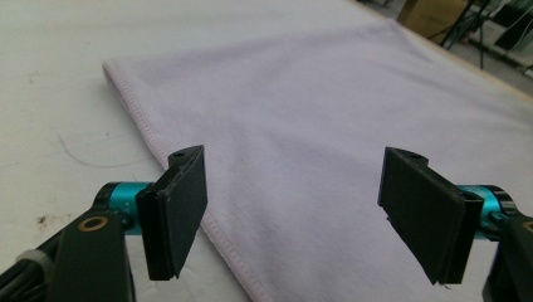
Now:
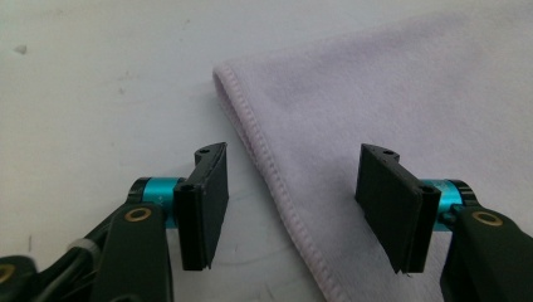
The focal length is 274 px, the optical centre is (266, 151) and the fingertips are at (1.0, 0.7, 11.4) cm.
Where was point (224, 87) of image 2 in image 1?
[112, 78]
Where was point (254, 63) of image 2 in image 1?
[131, 60]
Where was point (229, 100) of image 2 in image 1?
[118, 89]
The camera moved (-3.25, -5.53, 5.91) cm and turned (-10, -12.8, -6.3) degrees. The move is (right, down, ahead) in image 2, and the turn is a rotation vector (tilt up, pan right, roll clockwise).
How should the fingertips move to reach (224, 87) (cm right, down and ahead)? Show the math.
In image 1: (112, 78)
Lens distortion: small
Corrected for the turn = (112, 78) rotated by (10, 12.8, 6.3) degrees = (188, 20)
Disparity in y = 20 - 87 = -67 px
Pixels from centre = 20 - 151 = -131 px
Depth = (focal length * move down - pixels from centre * move ahead) / disparity = (274 * (-5.53) - (-131) * 5.91) / (-67) = (-1515.22 - (-774.21)) / (-67) = -741.01 / (-67) = 11.1 cm
Right of the camera = (x - centre x) * depth / focal length = (224 - 266) * 11.1 / 274 = -1.7 cm
Down from the camera = (y - centre y) * depth / focal length = (87 - 151) * 11.1 / 274 = -2.6 cm
From the fingertips = (right, down, depth) - fingertips = (-1.7, -2.6, 11.1) - (1.0, 0.7, 11.4) = (-2.7, -3.3, -0.3) cm
Would closing now pinch that exact spot? no
